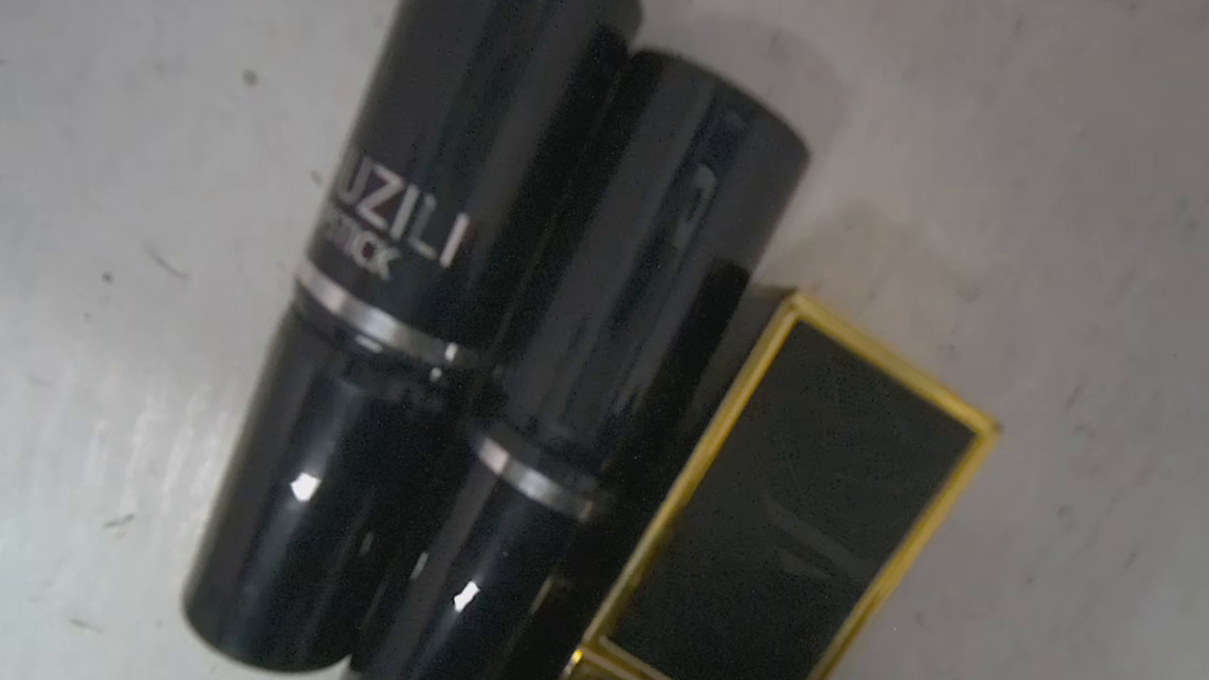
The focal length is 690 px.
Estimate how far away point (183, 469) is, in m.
0.090
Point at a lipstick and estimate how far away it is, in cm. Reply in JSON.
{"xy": [516, 15], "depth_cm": 6.4}
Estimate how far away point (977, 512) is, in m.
0.088
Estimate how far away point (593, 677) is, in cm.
7.3
